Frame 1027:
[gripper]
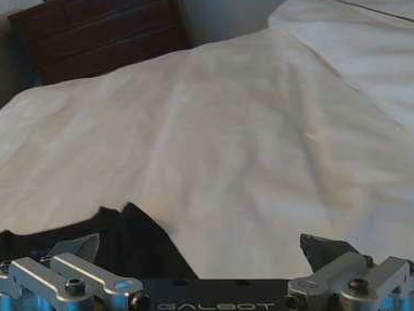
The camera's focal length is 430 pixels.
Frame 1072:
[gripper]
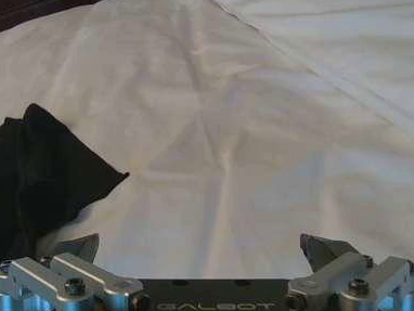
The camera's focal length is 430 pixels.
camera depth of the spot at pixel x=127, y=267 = 36.5 centimeters
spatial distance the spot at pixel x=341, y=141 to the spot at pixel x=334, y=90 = 12.1 centimeters
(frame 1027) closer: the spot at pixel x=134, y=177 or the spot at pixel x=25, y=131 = the spot at pixel x=134, y=177
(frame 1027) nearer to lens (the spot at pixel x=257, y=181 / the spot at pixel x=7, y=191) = the spot at pixel x=257, y=181
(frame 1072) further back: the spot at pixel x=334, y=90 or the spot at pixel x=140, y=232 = the spot at pixel x=334, y=90
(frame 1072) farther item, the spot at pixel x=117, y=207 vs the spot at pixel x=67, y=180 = the spot at pixel x=67, y=180
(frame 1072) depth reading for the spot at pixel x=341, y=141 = 44.3 centimeters
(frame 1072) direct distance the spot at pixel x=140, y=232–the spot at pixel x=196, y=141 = 15.1 centimeters
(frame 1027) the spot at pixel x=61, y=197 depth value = 74.1 centimeters
